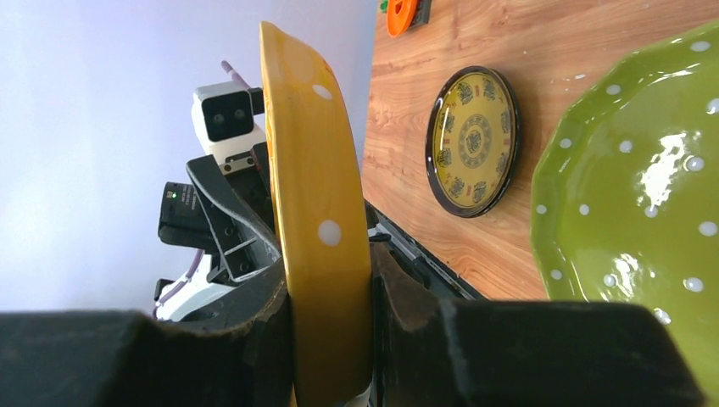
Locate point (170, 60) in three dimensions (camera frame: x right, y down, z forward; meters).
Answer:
(-0.349, -0.266, 0.681)

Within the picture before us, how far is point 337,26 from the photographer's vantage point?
2.395 feet

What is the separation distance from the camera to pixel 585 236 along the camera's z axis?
0.816 feet

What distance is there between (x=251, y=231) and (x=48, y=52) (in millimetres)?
668

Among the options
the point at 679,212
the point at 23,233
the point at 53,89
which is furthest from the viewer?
the point at 23,233

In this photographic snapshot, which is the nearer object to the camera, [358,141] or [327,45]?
[327,45]

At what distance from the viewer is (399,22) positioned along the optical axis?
529 millimetres

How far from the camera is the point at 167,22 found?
664 mm

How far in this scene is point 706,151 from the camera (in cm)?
18.4

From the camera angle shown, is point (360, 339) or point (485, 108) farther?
point (485, 108)

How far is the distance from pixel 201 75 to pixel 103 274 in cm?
46.5

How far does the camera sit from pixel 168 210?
344 mm

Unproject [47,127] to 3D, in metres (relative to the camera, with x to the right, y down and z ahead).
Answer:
(-0.569, -0.136, 0.662)

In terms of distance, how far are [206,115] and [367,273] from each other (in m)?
0.250

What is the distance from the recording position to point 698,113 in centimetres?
18.7

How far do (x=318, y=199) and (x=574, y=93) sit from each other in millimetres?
259

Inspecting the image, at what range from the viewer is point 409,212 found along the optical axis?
55.0cm

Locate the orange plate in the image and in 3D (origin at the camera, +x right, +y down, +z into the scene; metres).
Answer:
(315, 195), at (-0.011, -0.002, 0.098)
